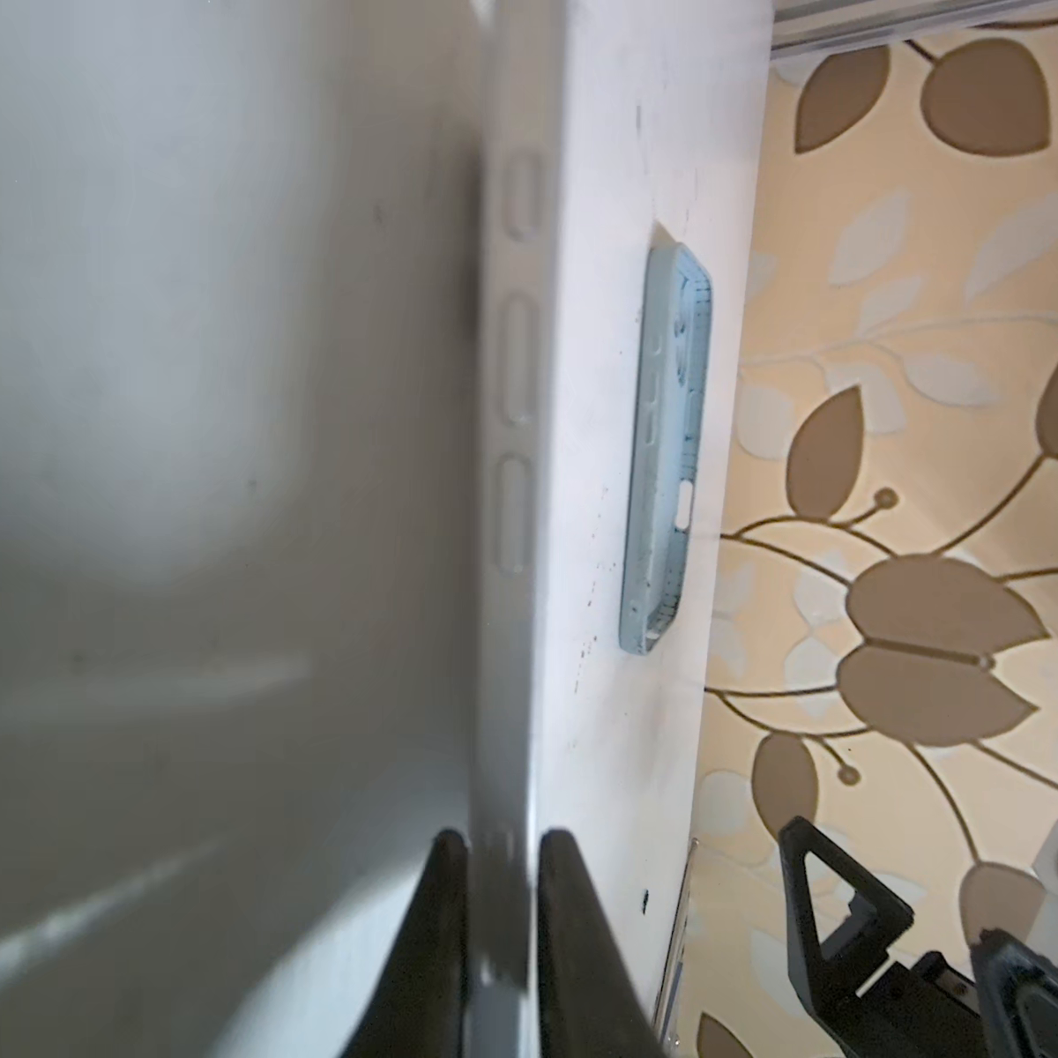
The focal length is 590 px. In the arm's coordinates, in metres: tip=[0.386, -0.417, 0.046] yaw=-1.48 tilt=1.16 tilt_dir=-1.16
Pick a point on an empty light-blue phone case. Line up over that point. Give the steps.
Empty light-blue phone case: pixel (666, 439)
Where the gripper would land: (381, 829)
Offset right in the picture ≈ 0.170 m
Offset up in the picture ≈ 0.059 m
Picture right, in the arm's axes = (cos(yaw), sin(yaw)) = (cos(-1.48), sin(-1.48)) = (0.091, -0.996)
Picture up, in the arm's axes = (-sin(yaw), cos(yaw)) = (0.996, 0.091)
Move = offset right * picture right + offset up * picture up = 0.170 * (0.091, -0.996) + 0.059 * (0.996, 0.091) = (0.074, -0.164) m
Target = tip + move = (0.386, -0.417) + (0.074, -0.164) = (0.460, -0.581) m
Distance to move = sqrt(0.074^2 + (-0.164)^2) = 0.180 m
Lined up to begin with (within 0.02 m)? 0.180 >= 0.02, so no
